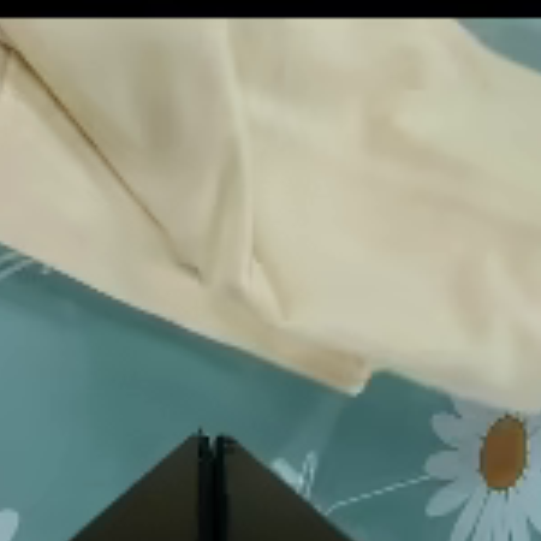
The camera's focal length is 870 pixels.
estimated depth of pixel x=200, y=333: 32 cm.
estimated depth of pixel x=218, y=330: 33 cm.
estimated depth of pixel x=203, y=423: 33 cm.
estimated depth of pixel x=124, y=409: 30 cm.
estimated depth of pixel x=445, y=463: 41 cm.
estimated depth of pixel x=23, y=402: 28 cm.
